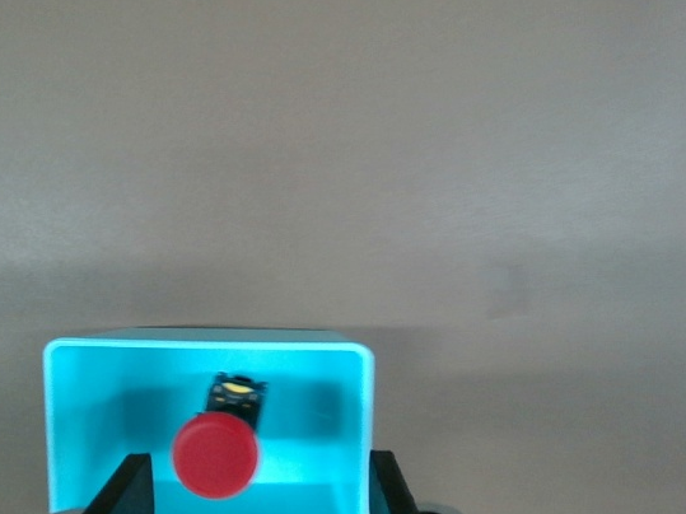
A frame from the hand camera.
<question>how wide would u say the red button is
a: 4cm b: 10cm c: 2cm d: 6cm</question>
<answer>a</answer>
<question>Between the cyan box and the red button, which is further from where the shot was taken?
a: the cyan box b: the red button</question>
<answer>a</answer>
